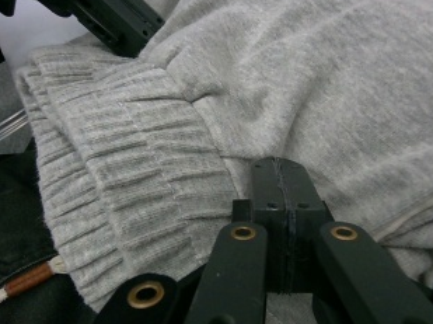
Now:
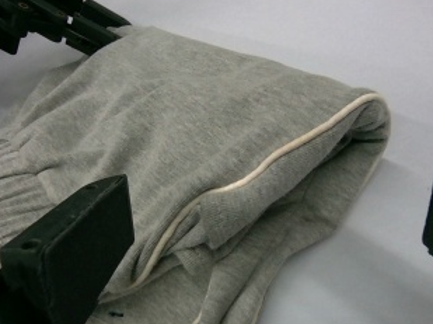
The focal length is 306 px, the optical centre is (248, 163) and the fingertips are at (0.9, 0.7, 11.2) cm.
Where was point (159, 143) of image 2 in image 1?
[354, 88]
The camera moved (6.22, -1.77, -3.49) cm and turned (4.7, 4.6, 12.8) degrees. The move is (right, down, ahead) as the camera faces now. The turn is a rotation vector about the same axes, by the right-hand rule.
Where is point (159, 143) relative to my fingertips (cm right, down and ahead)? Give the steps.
Same point in image 1: (354, 88)
Lens distortion: small
With the camera's turn undone = (354, 88) rotated by (-4.7, -4.6, -12.8) degrees = (310, 97)
Disparity in x = 310 - 159 = 151 px
Pixels from centre = 310 - 248 = 62 px
Depth = (focal length · move right - pixels from centre · move ahead) / disparity = (306 · 6.22 - 62 · (-3.49)) / 151 = (1903.32 - (-216.38)) / 151 = 2119.7 / 151 = 14.0 cm
Right of the camera = (x - centre x) · depth / focal length = (159 - 248) · 14.0 / 306 = -4.1 cm
Down from the camera = (y - centre y) · depth / focal length = (143 - 163) · 14.0 / 306 = -0.9 cm
From the fingertips = (right, down, depth) - fingertips = (-4.1, -0.9, 14.0) - (0.9, 0.7, 11.2) = (-5.0, -1.6, 2.8) cm
Would closing now pinch that exact spot? no
